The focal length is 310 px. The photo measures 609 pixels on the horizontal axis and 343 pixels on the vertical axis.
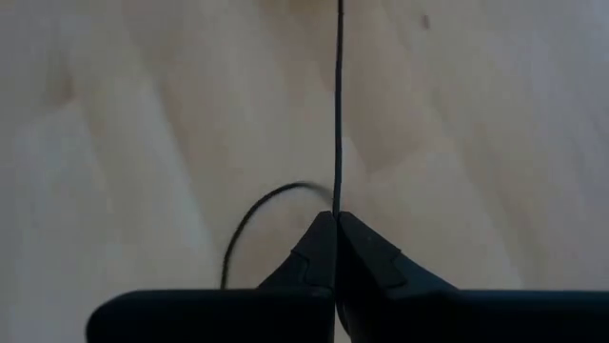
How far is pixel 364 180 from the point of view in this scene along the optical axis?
5.98 inches

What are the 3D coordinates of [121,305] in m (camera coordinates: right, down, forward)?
(-0.021, 0.015, 0.035)

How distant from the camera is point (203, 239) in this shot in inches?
6.25

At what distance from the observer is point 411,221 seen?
148 mm

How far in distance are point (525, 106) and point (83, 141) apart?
0.231 m

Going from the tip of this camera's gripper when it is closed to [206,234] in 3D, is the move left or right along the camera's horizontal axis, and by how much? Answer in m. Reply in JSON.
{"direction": "left", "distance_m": 0.063}

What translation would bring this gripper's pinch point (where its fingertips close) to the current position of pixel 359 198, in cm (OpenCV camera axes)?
(1.4, -0.6, 4.2)

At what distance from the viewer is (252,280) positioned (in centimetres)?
15.4

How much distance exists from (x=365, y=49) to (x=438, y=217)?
9.1 cm

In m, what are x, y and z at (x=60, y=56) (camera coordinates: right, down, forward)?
(-0.144, -0.067, 0.179)

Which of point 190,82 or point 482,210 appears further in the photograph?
point 190,82

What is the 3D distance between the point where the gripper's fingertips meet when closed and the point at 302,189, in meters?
0.049

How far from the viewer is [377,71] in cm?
15.6

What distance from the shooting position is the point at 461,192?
0.146 m

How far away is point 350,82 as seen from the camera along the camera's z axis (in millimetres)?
157

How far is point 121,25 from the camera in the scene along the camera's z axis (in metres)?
0.176

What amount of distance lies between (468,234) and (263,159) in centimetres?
10.5

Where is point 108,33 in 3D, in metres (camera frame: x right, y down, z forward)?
(-0.115, -0.080, 0.176)

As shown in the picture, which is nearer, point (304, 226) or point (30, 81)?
point (304, 226)

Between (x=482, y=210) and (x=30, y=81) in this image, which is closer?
(x=482, y=210)

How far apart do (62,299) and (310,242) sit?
0.165m

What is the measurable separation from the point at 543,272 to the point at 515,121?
70 mm

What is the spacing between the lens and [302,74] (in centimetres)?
16.1

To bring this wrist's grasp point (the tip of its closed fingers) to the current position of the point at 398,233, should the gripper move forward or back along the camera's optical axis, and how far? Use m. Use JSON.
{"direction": "forward", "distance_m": 0.039}

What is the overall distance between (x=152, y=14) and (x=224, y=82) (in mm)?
60
